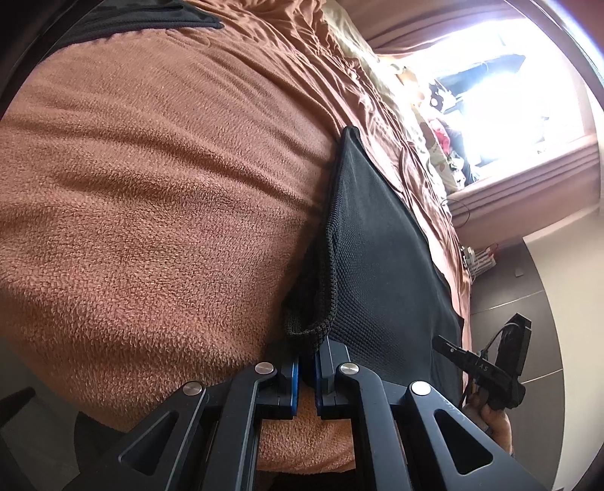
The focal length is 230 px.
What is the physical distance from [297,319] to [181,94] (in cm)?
16.0

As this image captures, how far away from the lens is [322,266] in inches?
5.04

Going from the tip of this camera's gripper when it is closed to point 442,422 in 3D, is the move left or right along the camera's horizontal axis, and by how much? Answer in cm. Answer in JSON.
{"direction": "right", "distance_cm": 4.6}

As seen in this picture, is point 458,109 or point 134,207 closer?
point 134,207

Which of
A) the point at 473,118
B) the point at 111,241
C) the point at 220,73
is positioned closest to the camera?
the point at 111,241

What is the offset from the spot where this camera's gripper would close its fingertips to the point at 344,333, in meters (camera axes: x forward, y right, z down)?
(0.010, 0.027, 0.011)

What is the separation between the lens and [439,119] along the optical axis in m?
1.400

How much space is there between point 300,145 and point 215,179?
0.117 m

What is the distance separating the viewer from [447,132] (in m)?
1.417

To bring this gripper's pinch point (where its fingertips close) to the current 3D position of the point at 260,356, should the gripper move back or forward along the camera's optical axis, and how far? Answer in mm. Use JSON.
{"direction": "back", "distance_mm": 30}

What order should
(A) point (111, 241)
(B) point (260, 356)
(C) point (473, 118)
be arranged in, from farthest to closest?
1. (C) point (473, 118)
2. (B) point (260, 356)
3. (A) point (111, 241)

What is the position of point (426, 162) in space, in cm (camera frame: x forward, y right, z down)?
(112.4, 72.2, -57.9)

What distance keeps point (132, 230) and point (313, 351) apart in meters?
0.091

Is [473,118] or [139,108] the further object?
[473,118]

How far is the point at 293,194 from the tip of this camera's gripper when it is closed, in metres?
0.085

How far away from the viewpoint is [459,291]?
772mm

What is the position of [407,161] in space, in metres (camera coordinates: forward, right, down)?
(0.623, 0.331, -0.314)

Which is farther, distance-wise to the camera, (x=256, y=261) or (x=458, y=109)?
(x=458, y=109)

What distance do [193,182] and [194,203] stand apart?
0.033 ft

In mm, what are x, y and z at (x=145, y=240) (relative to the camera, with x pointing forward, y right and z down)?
(75, -61, -8)

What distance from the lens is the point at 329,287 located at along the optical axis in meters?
0.118

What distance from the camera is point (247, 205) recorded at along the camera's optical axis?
123 mm

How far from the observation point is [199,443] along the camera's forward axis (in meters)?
0.049

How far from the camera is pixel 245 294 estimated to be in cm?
10.6

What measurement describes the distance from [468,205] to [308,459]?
204.1cm

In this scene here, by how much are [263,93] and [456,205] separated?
1923mm

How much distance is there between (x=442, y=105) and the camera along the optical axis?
150.8 cm
